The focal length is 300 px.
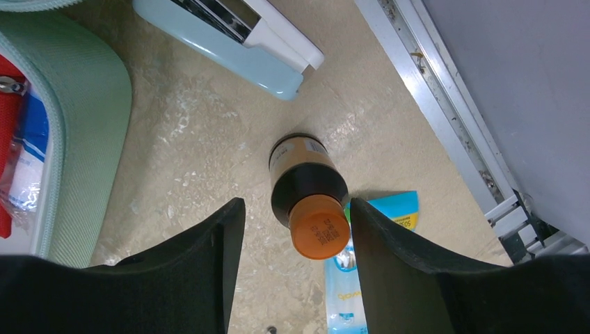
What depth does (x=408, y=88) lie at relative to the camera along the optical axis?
238 mm

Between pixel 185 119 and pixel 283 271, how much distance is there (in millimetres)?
155

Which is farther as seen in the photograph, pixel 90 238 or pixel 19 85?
pixel 90 238

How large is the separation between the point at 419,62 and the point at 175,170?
20.7 centimetres

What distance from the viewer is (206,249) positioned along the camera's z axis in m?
0.087

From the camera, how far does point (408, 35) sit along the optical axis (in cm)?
23.1

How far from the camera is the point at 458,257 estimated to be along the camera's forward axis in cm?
7.8

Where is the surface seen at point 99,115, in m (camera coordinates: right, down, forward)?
(-0.103, -0.029, 0.153)

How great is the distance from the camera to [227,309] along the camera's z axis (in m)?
0.111

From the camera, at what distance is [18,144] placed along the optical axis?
168 millimetres

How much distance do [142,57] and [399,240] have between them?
0.189m

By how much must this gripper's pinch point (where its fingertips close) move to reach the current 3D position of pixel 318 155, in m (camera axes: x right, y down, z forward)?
(0.012, -0.025, 0.028)

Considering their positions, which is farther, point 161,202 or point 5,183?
point 161,202

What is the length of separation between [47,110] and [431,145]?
241 millimetres

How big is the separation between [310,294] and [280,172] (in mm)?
167

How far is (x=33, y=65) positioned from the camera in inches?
4.56

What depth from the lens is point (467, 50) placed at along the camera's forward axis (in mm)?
225

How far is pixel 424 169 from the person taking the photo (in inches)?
9.86

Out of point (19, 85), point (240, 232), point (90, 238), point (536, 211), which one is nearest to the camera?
point (240, 232)

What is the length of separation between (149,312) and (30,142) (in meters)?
0.168

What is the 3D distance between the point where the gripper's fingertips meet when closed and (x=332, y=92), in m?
0.100

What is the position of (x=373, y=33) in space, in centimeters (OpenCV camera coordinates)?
(4.9, -9.4, 20.3)

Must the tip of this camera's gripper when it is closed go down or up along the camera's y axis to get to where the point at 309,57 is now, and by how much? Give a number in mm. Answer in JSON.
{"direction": "up", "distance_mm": 83}

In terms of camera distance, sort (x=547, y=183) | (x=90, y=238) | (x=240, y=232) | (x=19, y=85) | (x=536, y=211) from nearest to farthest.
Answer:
1. (x=240, y=232)
2. (x=19, y=85)
3. (x=90, y=238)
4. (x=547, y=183)
5. (x=536, y=211)

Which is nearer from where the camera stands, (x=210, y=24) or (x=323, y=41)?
(x=210, y=24)

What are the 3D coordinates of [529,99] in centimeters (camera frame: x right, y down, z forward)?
(15.9, -5.0, 20.8)

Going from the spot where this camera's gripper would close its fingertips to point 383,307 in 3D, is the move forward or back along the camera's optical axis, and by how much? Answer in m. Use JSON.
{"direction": "back", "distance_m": 0.059}
